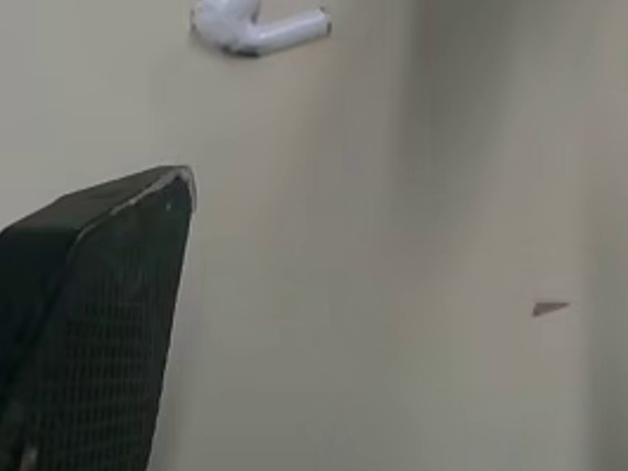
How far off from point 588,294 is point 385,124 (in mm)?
54

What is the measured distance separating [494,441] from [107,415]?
88mm

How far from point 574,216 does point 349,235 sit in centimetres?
4.2

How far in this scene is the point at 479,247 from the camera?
171mm

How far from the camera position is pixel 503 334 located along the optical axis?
162mm

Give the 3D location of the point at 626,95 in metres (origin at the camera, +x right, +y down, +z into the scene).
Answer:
(0.064, -0.028, 0.184)

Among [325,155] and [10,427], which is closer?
[10,427]

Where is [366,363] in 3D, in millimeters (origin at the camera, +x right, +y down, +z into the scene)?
(9, 21, 162)

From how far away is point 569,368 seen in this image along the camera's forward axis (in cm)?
15.7

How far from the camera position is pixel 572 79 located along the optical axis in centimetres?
18.8

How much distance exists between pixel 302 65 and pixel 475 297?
66 mm

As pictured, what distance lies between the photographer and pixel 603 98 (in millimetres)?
184

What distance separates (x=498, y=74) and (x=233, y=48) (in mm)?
57

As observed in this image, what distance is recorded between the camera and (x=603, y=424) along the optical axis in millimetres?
151

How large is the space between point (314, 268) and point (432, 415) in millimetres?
35

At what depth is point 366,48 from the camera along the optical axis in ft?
0.657

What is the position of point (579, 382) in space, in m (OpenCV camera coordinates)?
(0.044, 0.025, 0.155)

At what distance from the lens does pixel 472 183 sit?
179 mm

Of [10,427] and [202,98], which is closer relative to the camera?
[10,427]

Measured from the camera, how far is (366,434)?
0.155 metres
